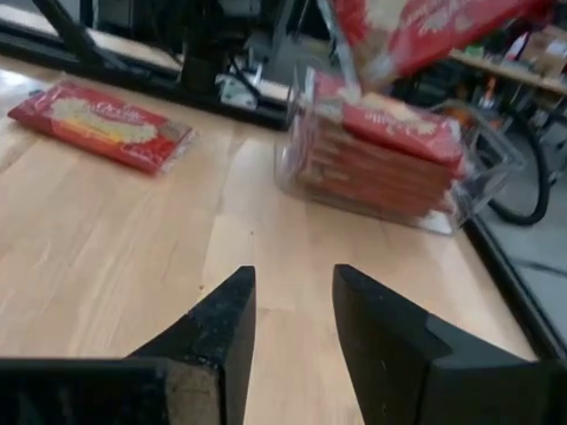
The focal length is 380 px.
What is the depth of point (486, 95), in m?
2.699
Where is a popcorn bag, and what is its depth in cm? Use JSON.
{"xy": [399, 34], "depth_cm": 28.2}
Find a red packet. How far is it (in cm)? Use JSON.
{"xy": [73, 112], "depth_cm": 40.1}
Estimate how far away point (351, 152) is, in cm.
38.0
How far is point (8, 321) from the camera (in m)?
0.231
